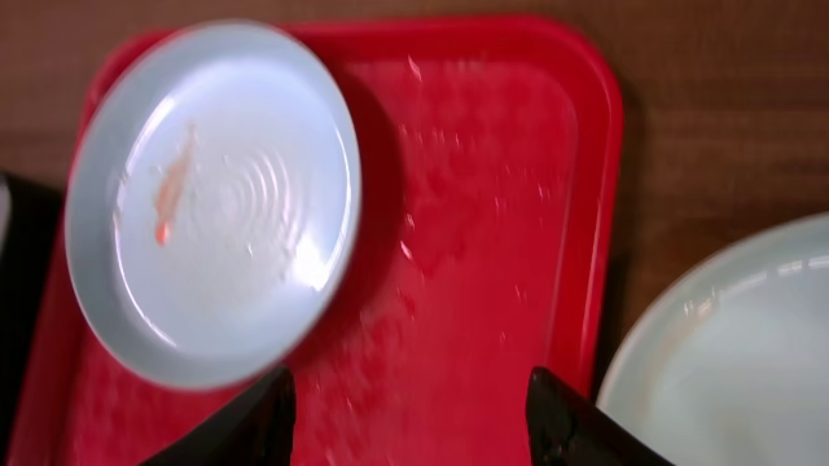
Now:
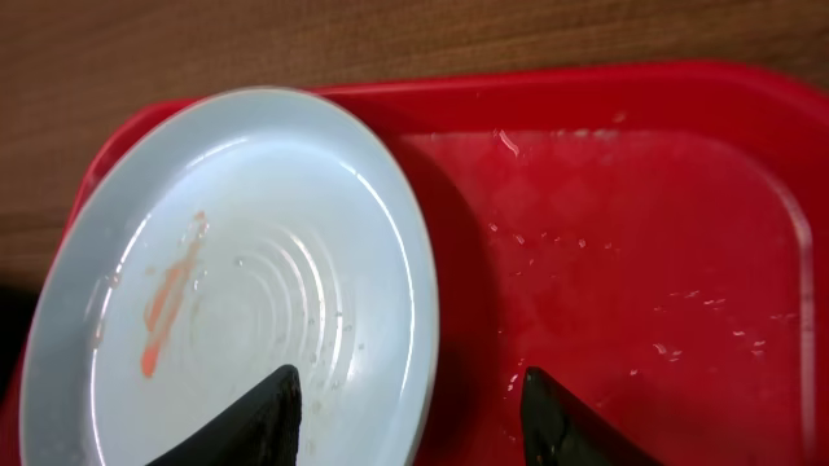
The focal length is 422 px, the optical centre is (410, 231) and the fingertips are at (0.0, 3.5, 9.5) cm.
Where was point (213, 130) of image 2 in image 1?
[197, 58]
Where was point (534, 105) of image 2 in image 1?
[430, 42]
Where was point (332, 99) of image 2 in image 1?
[293, 34]
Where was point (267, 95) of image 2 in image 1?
[240, 30]
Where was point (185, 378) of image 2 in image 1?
[190, 243]
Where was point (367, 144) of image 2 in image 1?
[322, 78]
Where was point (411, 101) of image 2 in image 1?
[351, 37]
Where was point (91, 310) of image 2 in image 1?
[109, 197]
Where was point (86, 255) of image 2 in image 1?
[99, 156]
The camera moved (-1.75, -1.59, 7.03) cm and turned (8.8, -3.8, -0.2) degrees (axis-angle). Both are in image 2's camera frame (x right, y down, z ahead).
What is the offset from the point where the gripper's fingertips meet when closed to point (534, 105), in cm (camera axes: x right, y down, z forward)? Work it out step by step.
Match in image 1: (430, 42)
Lens distortion: small
Corrected for the turn = (430, 42) rotated by (-8.8, 3.8, 0.2) degrees = (457, 115)
Parallax in x = 457 − 534 = -77 px
Pixels from centre = 457 − 410 = 47 px
Depth = (focal length × move right − pixels from centre × move ahead) ÷ parallax = (422 × (-1.75) − 47 × 7.03) ÷ (-77) = (-738.5 − 330.41) ÷ (-77) = -1068.91 ÷ (-77) = 13.9 cm
Right of the camera = (x − centre x) × depth ÷ focal length = (534 − 410) × 13.9 ÷ 422 = 4.1 cm
Down from the camera = (y − centre y) × depth ÷ focal length = (105 − 231) × 13.9 ÷ 422 = -4.2 cm
Offset = (right, down, depth) − fingertips = (4.1, -4.2, 13.9) − (0.0, 3.5, 9.5) = (4.1, -7.7, 4.4) cm
Between the fingers? no
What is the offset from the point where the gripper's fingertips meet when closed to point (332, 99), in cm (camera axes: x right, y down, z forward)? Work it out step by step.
Match in image 1: (293, 34)
Lens distortion: small
Corrected for the turn = (293, 34) rotated by (-8.8, 3.8, 0.2) degrees = (329, 110)
Parallax in y = 110 − 99 = 11 px
Pixels from centre = 110 − 231 = -121 px
Depth = (focal length × move down − pixels from centre × move ahead) ÷ parallax = (422 × (-1.59) − (-121) × 7.03) ÷ 11 = (-670.98 − (-850.63)) ÷ 11 = 179.65 ÷ 11 = 16.3 cm
Right of the camera = (x − centre x) × depth ÷ focal length = (332 − 410) × 16.3 ÷ 422 = -3.0 cm
Down from the camera = (y − centre y) × depth ÷ focal length = (99 − 231) × 16.3 ÷ 422 = -5.1 cm
Offset = (right, down, depth) − fingertips = (-3.0, -5.1, 16.3) − (0.0, 3.5, 9.5) = (-3.0, -8.6, 6.8) cm
Between the fingers? no
